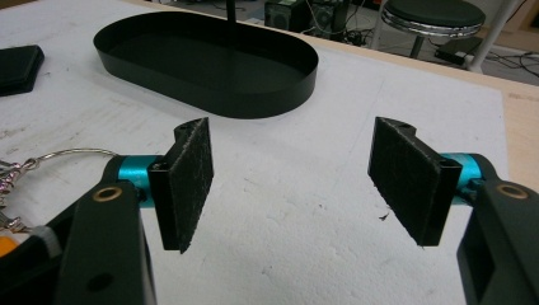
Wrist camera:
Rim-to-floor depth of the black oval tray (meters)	0.028 m
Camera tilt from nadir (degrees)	46°
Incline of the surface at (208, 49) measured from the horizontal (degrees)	2°
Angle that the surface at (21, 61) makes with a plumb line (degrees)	89°
